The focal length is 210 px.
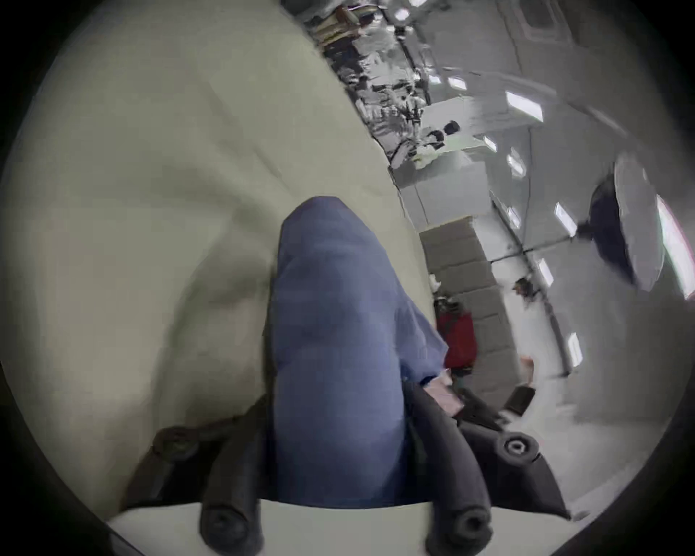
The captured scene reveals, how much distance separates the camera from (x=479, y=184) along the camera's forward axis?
2594 millimetres

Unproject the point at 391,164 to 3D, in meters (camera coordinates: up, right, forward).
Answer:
(1.696, 0.643, 2.707)

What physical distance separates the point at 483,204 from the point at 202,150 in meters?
3.785

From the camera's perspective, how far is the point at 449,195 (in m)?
2.864

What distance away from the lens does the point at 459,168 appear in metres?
2.563

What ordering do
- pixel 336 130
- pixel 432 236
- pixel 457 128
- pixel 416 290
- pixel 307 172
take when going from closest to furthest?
1. pixel 307 172
2. pixel 336 130
3. pixel 416 290
4. pixel 432 236
5. pixel 457 128

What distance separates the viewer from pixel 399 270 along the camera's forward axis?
15.61 inches

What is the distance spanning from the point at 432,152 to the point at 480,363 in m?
3.049

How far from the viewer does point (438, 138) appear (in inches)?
85.86

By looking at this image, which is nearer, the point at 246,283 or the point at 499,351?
the point at 246,283

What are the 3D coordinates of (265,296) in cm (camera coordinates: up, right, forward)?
(-0.8, -4.0, 9.5)

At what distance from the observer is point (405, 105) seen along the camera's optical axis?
2360 mm

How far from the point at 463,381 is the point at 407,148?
290.3 centimetres

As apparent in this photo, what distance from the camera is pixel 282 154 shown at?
0.136 meters

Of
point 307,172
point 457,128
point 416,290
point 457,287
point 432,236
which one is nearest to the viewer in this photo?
point 307,172

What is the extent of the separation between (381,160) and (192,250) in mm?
813

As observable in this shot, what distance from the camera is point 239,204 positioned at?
0.304ft

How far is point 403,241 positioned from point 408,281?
0.146 m

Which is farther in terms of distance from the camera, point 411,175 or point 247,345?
point 411,175

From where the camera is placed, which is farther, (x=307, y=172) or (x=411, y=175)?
(x=411, y=175)

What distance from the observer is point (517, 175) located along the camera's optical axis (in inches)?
191.36

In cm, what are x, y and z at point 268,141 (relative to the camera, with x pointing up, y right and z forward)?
(10.1, -5.9, 12.3)
